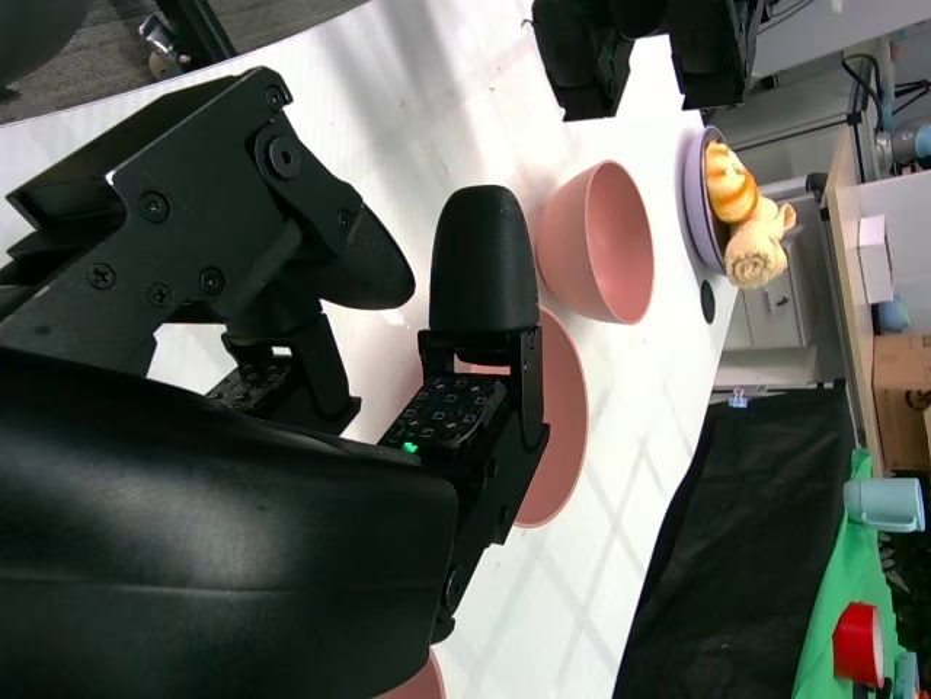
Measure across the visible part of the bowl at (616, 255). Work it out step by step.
Physical span ≈ 11.0 cm
Edges: (594, 166), (594, 318)
Span in pixels = 318 − 166 = 152 px
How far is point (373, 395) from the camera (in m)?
0.307
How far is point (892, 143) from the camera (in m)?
2.083
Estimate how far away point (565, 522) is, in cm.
44.8
